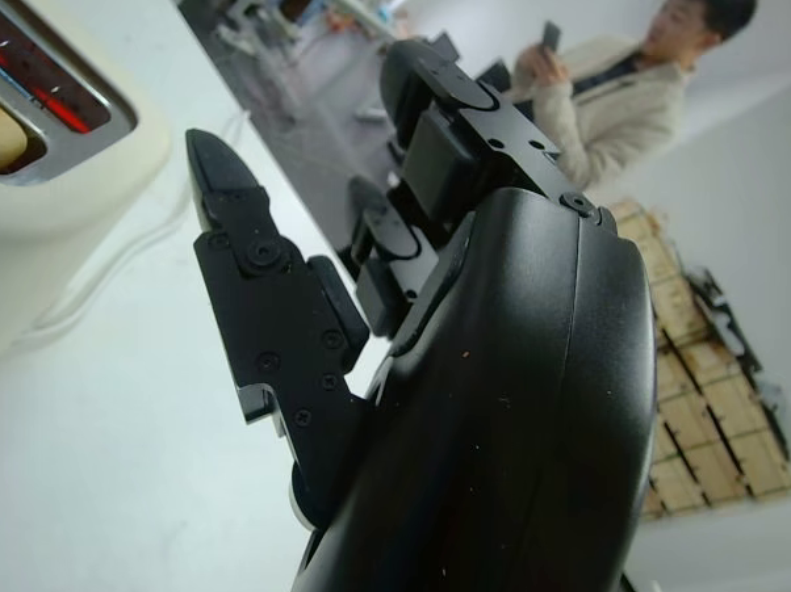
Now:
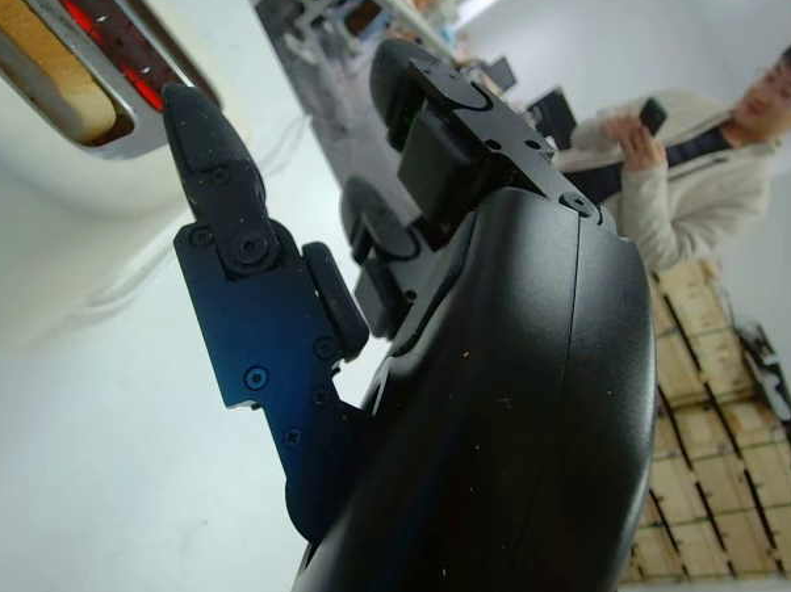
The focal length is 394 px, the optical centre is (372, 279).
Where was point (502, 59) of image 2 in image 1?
[444, 35]
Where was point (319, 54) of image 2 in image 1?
[257, 43]
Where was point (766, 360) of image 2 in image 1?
[716, 301]
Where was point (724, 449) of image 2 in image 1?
[686, 388]
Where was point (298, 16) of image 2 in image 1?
[231, 6]
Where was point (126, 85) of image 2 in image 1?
[35, 108]
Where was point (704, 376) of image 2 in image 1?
[661, 322]
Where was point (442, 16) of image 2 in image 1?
out of view
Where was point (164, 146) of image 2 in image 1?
[81, 164]
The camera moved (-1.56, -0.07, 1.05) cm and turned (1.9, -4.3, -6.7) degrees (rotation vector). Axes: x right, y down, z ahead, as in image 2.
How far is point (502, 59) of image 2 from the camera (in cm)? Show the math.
Match in image 1: (444, 35)
Lens distortion: small
With the camera's turn undone = (444, 35) rotated by (-1.9, 4.3, 6.7) degrees = (501, 60)
Disparity in x = 501 − 502 = -1 px, too small to triangulate
Depth ≈ 281.2 cm
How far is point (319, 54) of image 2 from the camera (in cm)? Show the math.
Match in image 1: (257, 43)
Lens distortion: small
With the camera's turn undone = (257, 43) rotated by (-1.9, 4.3, 6.7) degrees = (317, 54)
Disparity in x = 317 − 319 = -2 px, too small to triangulate
Depth ≈ 232.8 cm
